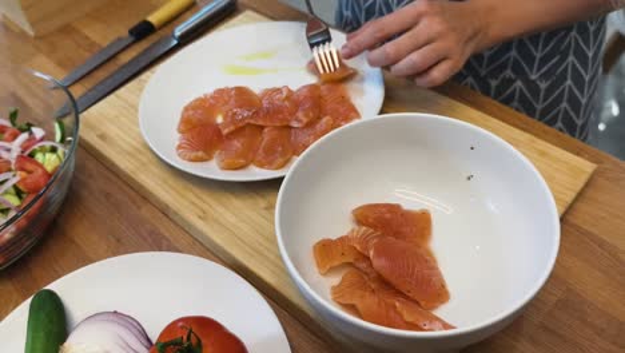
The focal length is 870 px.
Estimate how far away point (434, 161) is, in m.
0.80
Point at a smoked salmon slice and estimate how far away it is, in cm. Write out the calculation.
Position in the image: (401, 301)
Edge pixels: (353, 262), (448, 329)
Size in the image = sqrt((448 - 353)**2 + (329 - 262)**2) = 116 px
Real size ~ 9.2 cm
Distance = focal length * real size / size in the image = 870 * 9.2 / 116 = 69.0 cm
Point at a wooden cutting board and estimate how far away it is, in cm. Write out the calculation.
Position in the image: (253, 205)
Edge pixels: (88, 149), (593, 169)
Size in the image = sqrt((593 - 88)**2 + (169 - 149)**2) = 505 px
Real size ~ 48.6 cm
Distance = focal length * real size / size in the image = 870 * 48.6 / 505 = 83.7 cm
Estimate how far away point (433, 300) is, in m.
0.71
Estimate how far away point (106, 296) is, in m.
0.76
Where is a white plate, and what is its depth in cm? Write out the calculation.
Position in the image: (219, 70)
Edge pixels: (139, 112), (361, 56)
Size in the image = sqrt((361 - 139)**2 + (112 - 56)**2) = 229 px
Real size ~ 25.3 cm
Distance = focal length * real size / size in the image = 870 * 25.3 / 229 = 96.1 cm
